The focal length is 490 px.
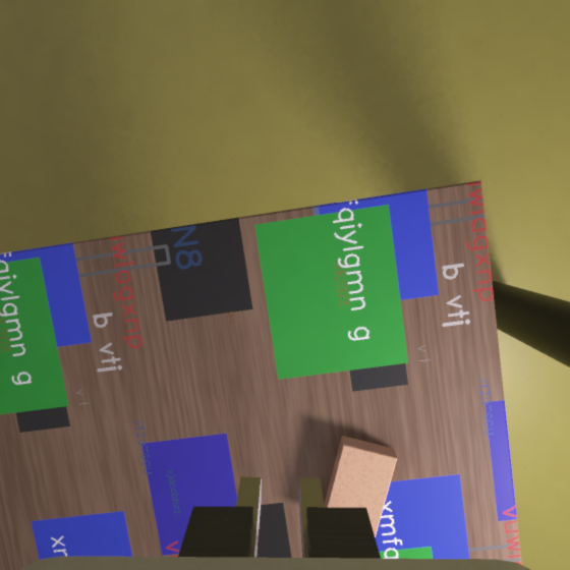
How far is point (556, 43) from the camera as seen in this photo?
1000mm

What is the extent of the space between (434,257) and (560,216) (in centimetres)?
72.8

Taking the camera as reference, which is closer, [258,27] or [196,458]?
[196,458]

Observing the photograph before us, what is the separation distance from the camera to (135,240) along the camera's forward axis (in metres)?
0.484

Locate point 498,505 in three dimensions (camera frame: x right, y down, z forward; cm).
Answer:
(21.4, 22.1, 49.2)

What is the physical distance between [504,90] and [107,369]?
0.954 meters

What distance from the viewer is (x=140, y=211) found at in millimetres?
1087

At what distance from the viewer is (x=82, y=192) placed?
109.0 centimetres

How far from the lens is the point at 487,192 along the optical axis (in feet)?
3.411

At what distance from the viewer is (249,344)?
0.488m

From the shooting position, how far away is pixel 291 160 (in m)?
1.056

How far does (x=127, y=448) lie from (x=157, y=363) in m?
0.096

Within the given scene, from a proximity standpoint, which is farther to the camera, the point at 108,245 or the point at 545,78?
the point at 545,78

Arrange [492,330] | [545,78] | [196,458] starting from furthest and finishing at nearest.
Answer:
1. [545,78]
2. [196,458]
3. [492,330]

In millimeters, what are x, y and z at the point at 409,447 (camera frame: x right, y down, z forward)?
(125, 162, 490)

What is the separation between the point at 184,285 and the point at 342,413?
0.203 m

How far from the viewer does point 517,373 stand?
1.078 meters

